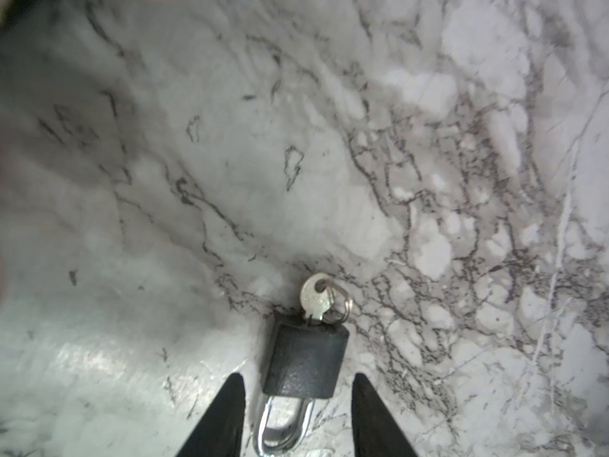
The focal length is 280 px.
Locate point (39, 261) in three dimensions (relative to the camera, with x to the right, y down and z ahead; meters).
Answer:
(-0.085, 0.010, 0.089)

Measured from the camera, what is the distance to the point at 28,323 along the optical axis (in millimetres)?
90

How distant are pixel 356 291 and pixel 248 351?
0.174 feet

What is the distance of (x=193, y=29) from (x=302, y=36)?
0.128 feet

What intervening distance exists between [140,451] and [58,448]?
2.7 centimetres

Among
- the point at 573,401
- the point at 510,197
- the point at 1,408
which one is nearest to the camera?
the point at 1,408

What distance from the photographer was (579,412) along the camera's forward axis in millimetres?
212

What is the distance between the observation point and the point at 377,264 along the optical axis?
0.440ft

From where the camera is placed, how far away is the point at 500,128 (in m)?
0.15

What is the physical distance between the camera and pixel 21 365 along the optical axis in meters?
0.09

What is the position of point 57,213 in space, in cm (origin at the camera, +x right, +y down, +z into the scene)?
(-7.9, -0.5, 8.9)

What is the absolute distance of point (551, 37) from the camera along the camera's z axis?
0.15 m

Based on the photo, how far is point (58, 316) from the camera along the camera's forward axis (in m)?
0.09

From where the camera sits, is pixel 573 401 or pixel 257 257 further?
pixel 573 401

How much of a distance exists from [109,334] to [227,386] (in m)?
0.05

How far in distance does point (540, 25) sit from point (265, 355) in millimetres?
201

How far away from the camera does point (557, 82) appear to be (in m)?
0.16

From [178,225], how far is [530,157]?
0.18 meters

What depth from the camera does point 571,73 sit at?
16.0 cm

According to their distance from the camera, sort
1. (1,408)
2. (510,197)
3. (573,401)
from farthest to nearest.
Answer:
(573,401)
(510,197)
(1,408)

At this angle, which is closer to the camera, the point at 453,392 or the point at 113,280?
the point at 113,280

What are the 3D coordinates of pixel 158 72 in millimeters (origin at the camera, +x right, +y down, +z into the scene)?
(-49, -48, 93)

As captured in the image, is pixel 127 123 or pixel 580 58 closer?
pixel 127 123
